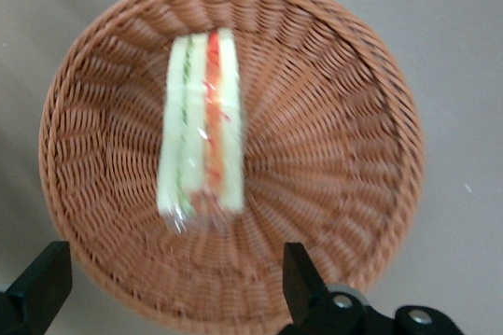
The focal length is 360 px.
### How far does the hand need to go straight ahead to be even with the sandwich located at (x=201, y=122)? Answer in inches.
Still 3 inches.

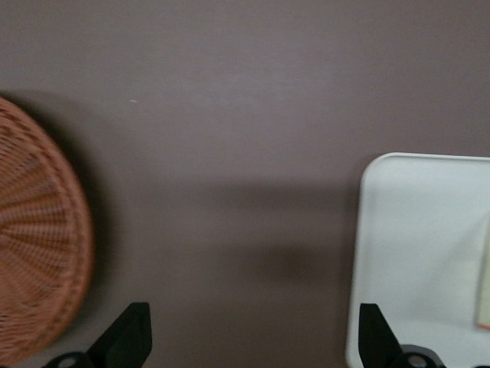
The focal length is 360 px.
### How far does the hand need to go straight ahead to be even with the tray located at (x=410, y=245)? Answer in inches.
Still 9 inches.

